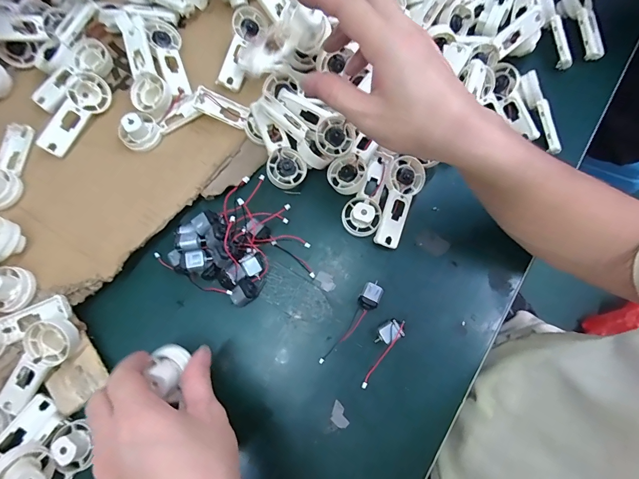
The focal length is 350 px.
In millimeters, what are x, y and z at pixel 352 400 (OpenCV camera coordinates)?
(30, 149, 326)

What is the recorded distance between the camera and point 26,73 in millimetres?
397

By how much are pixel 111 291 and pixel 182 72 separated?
0.246m

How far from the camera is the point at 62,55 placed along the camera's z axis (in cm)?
38.7

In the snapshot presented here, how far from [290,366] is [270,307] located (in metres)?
0.059

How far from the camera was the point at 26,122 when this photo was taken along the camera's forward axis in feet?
1.256

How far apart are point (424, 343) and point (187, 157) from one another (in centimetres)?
30.6

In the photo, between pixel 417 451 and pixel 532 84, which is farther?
pixel 532 84

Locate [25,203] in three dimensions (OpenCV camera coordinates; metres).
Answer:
(-0.291, -0.035, 0.351)

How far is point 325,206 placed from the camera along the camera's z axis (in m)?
0.373

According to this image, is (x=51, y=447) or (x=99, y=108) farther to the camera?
(x=99, y=108)

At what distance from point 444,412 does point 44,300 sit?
0.381 m

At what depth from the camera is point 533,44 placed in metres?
0.405

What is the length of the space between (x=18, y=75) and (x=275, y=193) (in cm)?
32.2

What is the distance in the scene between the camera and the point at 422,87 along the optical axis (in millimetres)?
221

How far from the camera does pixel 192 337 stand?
339mm

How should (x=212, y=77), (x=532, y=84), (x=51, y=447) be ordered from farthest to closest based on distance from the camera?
(x=212, y=77) > (x=532, y=84) > (x=51, y=447)

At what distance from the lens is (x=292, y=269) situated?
0.359 meters

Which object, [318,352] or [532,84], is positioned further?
[532,84]

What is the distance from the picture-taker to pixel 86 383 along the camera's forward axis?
0.316 m

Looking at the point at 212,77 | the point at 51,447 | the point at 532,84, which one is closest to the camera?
the point at 51,447

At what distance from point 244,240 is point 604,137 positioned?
639mm

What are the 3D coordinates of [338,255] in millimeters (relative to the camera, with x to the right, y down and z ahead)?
(19, 17, 363)
